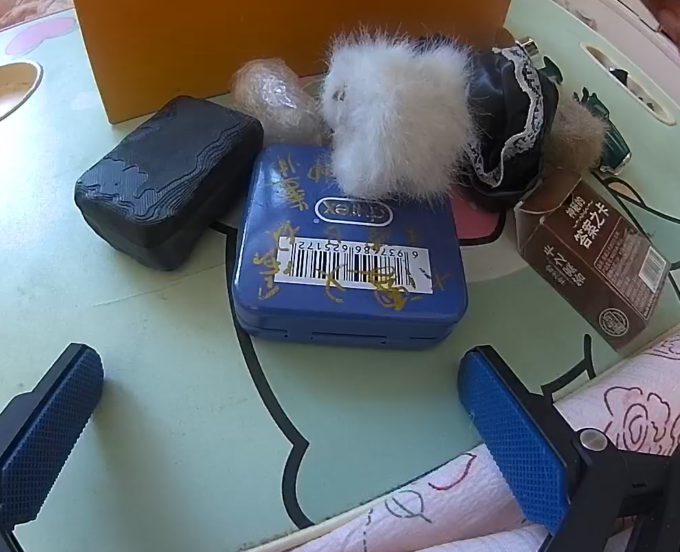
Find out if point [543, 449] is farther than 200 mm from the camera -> No
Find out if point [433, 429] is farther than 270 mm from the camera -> No
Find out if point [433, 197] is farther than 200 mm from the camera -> No
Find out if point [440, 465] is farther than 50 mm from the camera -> Yes
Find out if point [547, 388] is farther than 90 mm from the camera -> Yes
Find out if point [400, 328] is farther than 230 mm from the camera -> No
